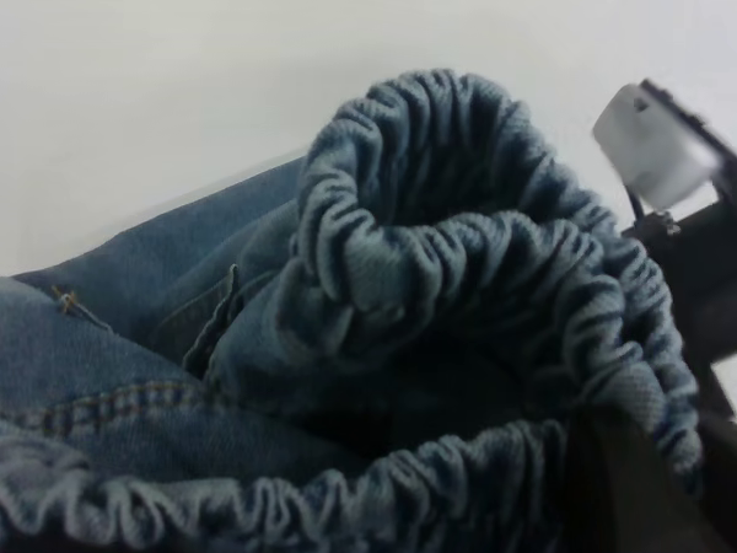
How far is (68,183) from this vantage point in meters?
0.352

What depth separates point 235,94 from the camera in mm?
409

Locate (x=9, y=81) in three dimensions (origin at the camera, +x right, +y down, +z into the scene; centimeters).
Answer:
(-16.9, -9.2, 35.9)

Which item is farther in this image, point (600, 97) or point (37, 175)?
point (600, 97)

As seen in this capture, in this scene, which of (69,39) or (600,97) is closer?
(69,39)

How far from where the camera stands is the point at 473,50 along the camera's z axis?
0.493 meters

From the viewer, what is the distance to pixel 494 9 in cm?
51.5

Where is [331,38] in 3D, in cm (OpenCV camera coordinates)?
(-2.2, -14.0, 45.0)

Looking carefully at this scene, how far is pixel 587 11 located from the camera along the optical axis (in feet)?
1.817

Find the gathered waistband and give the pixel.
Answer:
(457,235)

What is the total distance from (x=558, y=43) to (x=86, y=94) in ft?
1.046

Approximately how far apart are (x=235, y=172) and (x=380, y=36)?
0.141 m

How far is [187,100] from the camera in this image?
0.395 meters

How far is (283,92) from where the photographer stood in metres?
0.422

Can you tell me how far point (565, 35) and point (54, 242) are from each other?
0.372 metres

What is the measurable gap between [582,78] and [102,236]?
34.4 cm

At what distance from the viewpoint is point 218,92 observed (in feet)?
1.327
